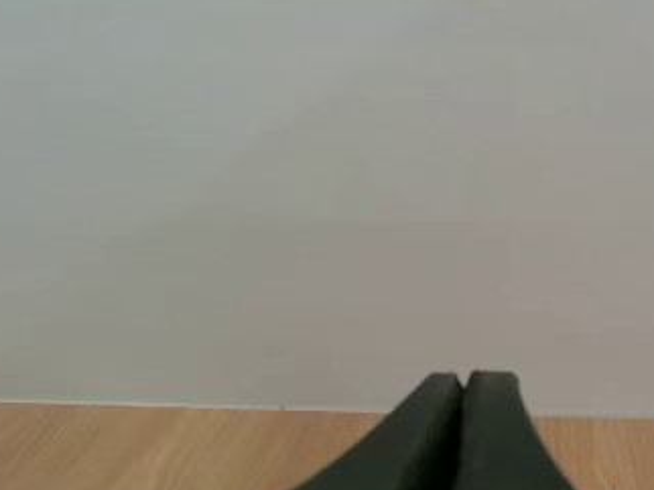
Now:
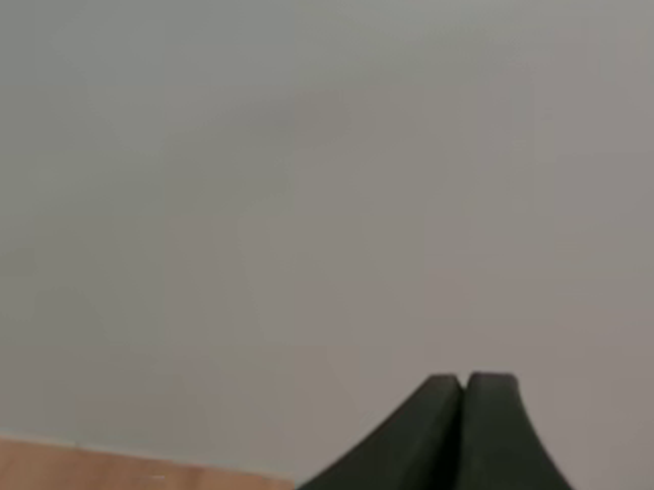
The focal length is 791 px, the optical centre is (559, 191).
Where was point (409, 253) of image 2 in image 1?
[558, 132]
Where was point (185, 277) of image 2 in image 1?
[363, 197]
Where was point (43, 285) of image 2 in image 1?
[244, 231]
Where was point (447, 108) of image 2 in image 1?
out of view
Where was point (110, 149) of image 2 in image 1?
[290, 78]
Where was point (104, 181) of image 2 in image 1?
[287, 112]
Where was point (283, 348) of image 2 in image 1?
[458, 260]
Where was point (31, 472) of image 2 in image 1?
[247, 428]
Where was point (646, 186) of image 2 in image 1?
out of view
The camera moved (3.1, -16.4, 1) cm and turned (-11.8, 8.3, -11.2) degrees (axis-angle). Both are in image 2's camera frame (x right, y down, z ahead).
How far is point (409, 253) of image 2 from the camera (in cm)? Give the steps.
Same point in image 1: (558, 132)
Lens distortion: small
Corrected for the turn = (558, 132) rotated by (11.8, -8.3, 11.2) degrees = (469, -48)
Parallax in y = -48 - 253 = -301 px
Pixels from centre = -48 - 191 = -239 px
Depth = (focal length × move down - pixels from centre × move ahead) / parallax = (791 × (-16.4) - (-239) × 1) / (-301) = (-12972.4 - (-239)) / (-301) = -12733.4 / (-301) = 42.3 cm
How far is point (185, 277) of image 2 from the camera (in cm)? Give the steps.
Same point in image 1: (363, 197)
Lens distortion: small
Corrected for the turn = (363, 197) rotated by (11.8, -8.3, 11.2) degrees = (249, -24)
Parallax in y = -24 - 277 = -301 px
Pixels from centre = -24 - 191 = -215 px
Depth = (focal length × move down - pixels from centre × move ahead) / parallax = (791 × (-16.4) - (-215) × 1) / (-301) = (-12972.4 - (-215)) / (-301) = -12757.4 / (-301) = 42.4 cm
